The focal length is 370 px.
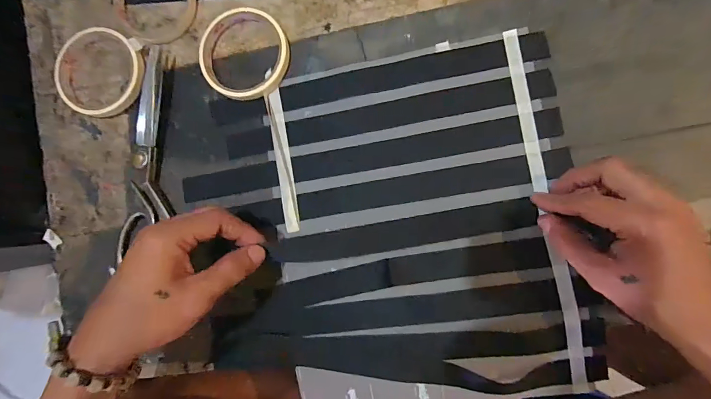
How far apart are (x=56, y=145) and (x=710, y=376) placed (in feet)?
1.909

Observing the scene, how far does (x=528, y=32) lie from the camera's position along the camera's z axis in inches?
13.20

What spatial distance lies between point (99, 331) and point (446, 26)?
1.225 feet

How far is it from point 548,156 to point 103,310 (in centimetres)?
36.4

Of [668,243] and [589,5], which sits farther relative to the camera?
[589,5]

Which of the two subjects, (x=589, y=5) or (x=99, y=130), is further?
(x=99, y=130)

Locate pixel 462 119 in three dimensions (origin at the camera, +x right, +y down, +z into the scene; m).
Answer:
(0.100, -0.075, 0.349)

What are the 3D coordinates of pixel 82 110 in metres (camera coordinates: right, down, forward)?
(-0.284, -0.093, 0.388)

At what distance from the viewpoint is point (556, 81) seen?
0.330 m

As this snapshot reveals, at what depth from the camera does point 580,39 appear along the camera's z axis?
1.079 ft

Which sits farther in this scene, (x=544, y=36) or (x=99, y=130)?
(x=99, y=130)

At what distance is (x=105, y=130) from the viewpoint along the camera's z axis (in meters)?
0.389

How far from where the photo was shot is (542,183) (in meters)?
0.322

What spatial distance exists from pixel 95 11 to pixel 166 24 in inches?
3.28

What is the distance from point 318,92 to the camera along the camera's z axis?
37.0 centimetres

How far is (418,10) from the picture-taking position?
1.167ft

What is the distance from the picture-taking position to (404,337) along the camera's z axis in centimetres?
33.5

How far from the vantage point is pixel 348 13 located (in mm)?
365

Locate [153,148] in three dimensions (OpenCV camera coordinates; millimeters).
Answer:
(-200, -50, 369)

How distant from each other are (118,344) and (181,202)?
0.161 meters

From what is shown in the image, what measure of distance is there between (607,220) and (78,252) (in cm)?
47.9

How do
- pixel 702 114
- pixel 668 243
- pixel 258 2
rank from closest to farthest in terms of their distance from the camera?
pixel 668 243 < pixel 702 114 < pixel 258 2

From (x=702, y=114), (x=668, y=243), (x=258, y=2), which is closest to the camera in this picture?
(x=668, y=243)
